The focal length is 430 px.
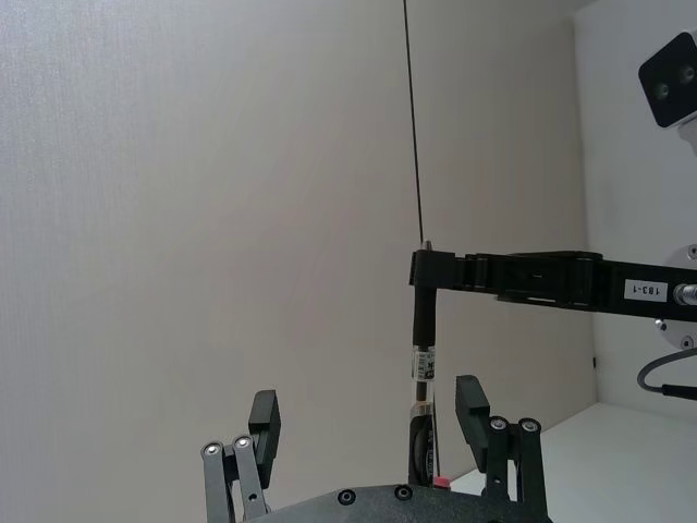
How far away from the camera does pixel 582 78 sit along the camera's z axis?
732mm

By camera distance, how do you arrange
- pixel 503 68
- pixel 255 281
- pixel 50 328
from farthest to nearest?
pixel 503 68 → pixel 255 281 → pixel 50 328

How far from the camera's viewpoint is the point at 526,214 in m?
0.655

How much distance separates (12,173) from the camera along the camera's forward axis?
29.4cm

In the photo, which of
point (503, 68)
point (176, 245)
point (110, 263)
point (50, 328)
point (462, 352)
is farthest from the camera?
point (503, 68)

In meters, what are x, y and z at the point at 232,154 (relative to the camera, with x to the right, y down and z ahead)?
(-0.106, -0.091, 0.386)

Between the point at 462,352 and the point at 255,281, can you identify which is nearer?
the point at 255,281

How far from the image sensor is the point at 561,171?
715mm

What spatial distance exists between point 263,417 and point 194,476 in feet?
0.850

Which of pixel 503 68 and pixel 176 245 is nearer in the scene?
pixel 176 245

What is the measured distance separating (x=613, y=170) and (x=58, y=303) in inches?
30.82

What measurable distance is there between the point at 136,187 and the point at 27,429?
188mm

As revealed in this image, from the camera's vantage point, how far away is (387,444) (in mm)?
484

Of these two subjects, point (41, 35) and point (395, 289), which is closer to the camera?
point (41, 35)

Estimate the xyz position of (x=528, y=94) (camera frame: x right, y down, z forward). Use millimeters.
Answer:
(277, -249, 662)

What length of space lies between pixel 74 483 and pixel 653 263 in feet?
2.590

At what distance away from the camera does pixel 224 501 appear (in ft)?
0.426

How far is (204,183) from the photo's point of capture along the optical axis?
371 millimetres

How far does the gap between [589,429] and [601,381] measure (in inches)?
4.98

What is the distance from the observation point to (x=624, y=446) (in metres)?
0.621

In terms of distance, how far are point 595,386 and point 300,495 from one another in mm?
611

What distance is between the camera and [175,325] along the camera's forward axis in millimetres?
354

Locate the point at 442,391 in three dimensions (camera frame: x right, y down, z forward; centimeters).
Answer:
(11.7, 17.3, 54.1)
